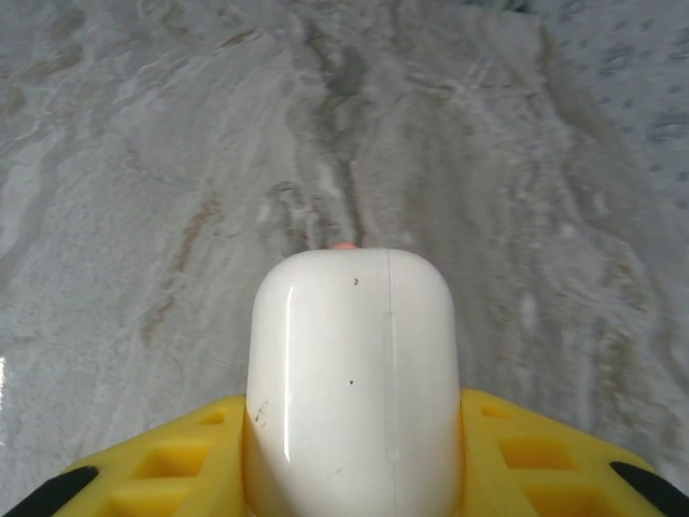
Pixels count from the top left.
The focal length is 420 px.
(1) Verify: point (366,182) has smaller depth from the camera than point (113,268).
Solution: no
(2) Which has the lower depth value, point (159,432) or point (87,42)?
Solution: Looks like point (159,432).
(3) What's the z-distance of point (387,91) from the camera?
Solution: About 43.4 cm from the camera.
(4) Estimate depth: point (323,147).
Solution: Roughly 37.1 cm.
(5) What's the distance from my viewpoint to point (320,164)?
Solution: 36.0 cm or so.
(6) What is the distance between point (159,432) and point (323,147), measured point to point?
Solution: Roughly 32.5 cm in a straight line.
